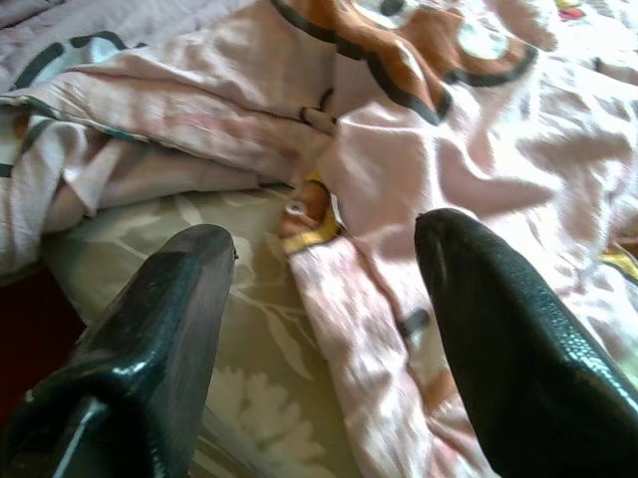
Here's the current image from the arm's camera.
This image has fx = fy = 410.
[request] What distance is the grey floral sheet near 250,369 from the camera at (centimetres)?
[reply] 24.6 centimeters
[request] What's the camera depth reading for the point at 252,236 (centimetres)?
[reply] 28.7 centimeters
[request] In this image, which is closer: the point at 376,231 or the point at 432,403?
[reply] The point at 432,403
[request] What's the camera's distance to the point at 140,50 (centimetres)?
[reply] 32.9 centimeters
[request] What's the z-distance of the point at 364,335 from the camera (centimetres)?
[reply] 21.4 centimeters
